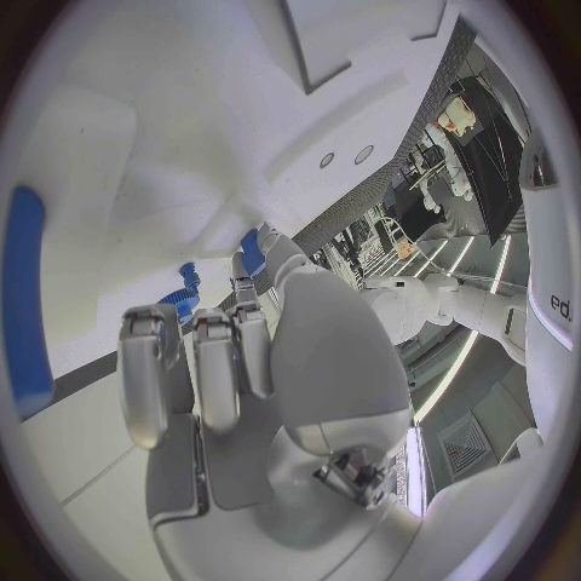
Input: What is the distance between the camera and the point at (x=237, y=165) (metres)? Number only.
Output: 0.074
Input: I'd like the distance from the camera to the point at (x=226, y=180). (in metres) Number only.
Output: 0.079
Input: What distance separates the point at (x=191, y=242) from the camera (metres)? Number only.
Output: 0.103
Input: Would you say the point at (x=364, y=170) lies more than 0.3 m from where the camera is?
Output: nope
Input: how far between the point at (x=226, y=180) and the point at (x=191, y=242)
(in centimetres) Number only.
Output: 4.7
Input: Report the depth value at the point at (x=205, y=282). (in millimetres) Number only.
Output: 182
